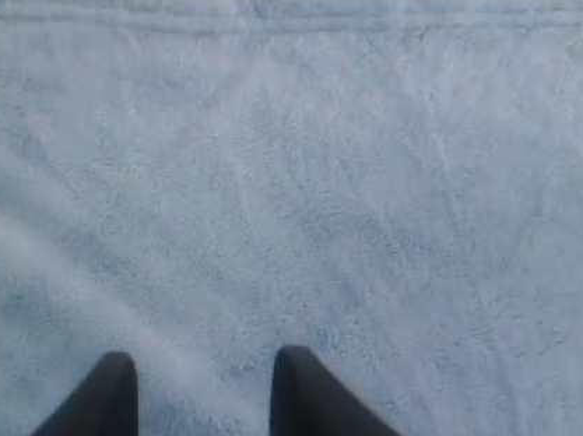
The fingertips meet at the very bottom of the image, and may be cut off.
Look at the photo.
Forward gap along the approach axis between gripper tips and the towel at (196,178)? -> about 17.0 centimeters
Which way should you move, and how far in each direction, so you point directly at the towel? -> left by 0.5 centimeters / up by 0.1 centimeters
